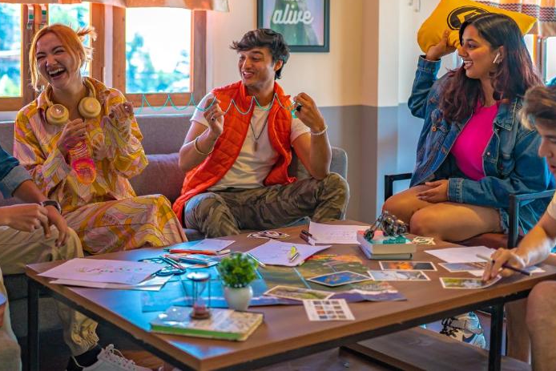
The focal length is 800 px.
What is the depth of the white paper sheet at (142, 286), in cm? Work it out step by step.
Edges: (49, 281), (168, 281)
True span parallel to the image plane ≈ 30.4 cm
Span in the image = 168 − 49 = 119 px
Depth = focal length × true span ÷ span in the image = 800 × 30.4 ÷ 119 = 204.4 cm
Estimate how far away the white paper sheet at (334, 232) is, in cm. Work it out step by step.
Edges: (308, 227), (364, 231)
True span parallel to the image plane ≈ 19.1 cm
Span in the image = √((364 − 308)² + (231 − 227)²) = 56 px
Depth = focal length × true span ÷ span in the image = 800 × 19.1 ÷ 56 = 272.9 cm
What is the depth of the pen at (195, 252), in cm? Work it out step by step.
Edges: (168, 252), (228, 252)
True span parallel to the image plane ≈ 18.0 cm
Span in the image = 228 − 168 = 60 px
Depth = focal length × true span ÷ span in the image = 800 × 18.0 ÷ 60 = 240.0 cm
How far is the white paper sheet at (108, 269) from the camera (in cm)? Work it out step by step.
Edges: (42, 272), (151, 276)
True span parallel to the image plane ≈ 29.8 cm
Span in the image = √((151 − 42)² + (276 − 272)²) = 109 px
Depth = focal length × true span ÷ span in the image = 800 × 29.8 ÷ 109 = 218.7 cm
